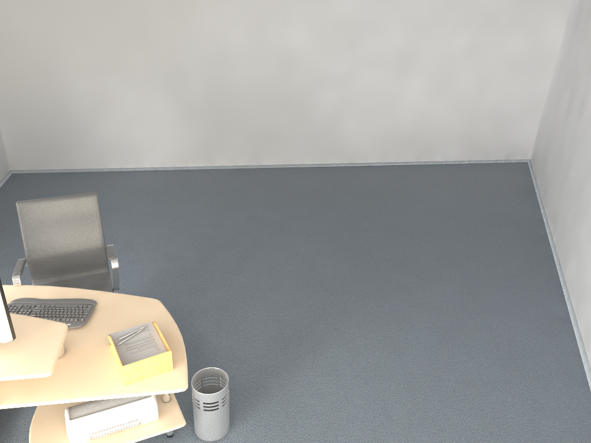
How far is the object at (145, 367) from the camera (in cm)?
247.2
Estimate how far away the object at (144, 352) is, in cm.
244.6
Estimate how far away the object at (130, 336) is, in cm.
250.2
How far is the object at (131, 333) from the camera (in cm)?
252.8
